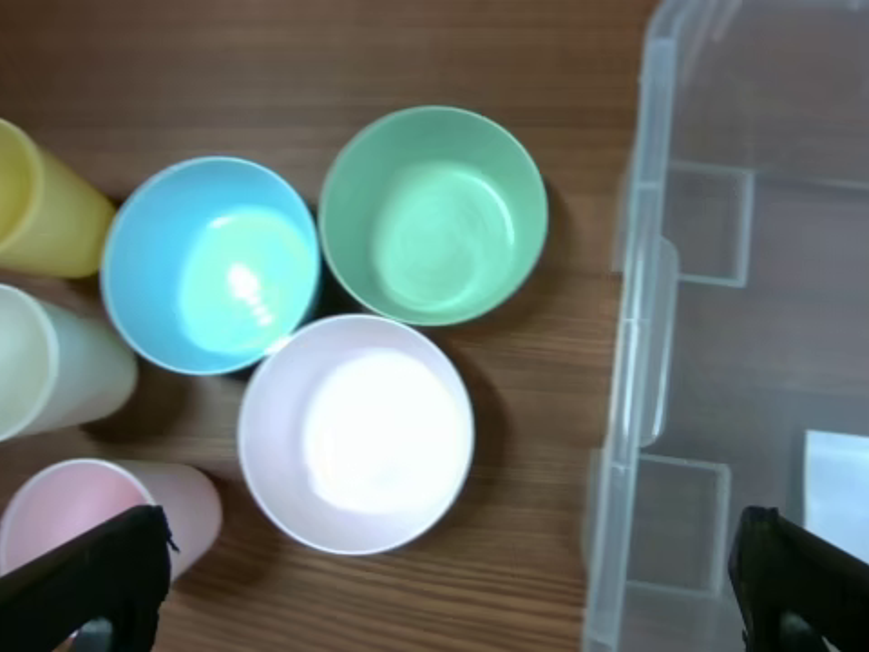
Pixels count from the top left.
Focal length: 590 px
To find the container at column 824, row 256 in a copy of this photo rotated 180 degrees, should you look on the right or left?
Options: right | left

left

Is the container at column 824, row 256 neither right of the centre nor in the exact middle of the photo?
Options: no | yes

no

